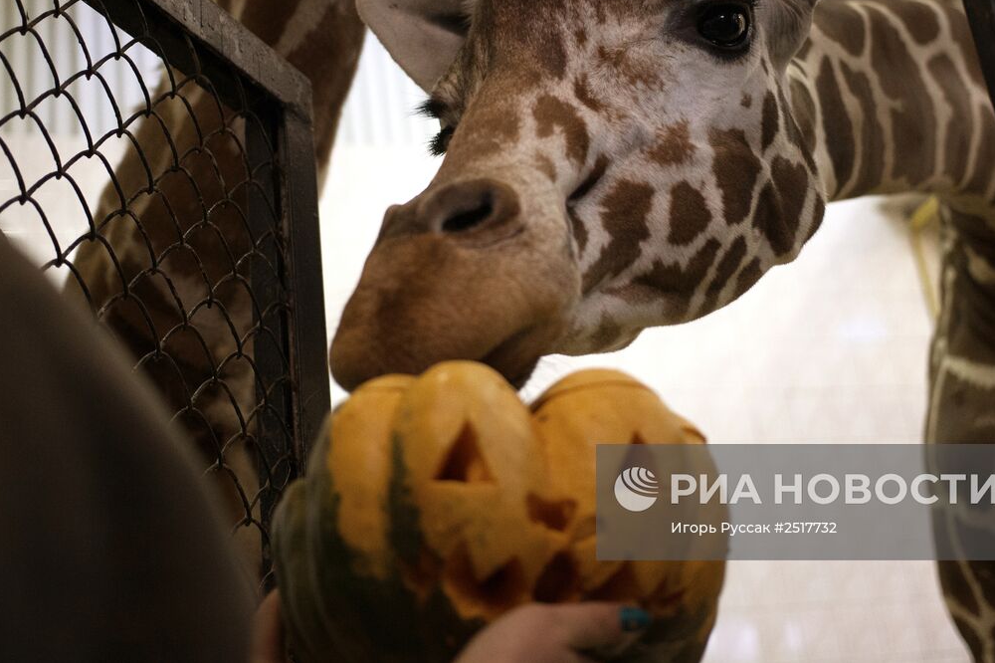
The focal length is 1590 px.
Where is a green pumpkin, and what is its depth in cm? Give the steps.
Pixel: (473, 518)
Endpoints: (272, 535), (702, 438)
Apparent size = √((702 - 272)² + (535 - 438)²) = 441 px
True size ≈ 24.0 cm
Distance from the camera = focal length × true size / apparent size = 1590 × 24.0 / 441 = 86.5 cm
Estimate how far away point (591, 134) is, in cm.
119.1
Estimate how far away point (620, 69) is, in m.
1.242
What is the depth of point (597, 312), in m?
1.161
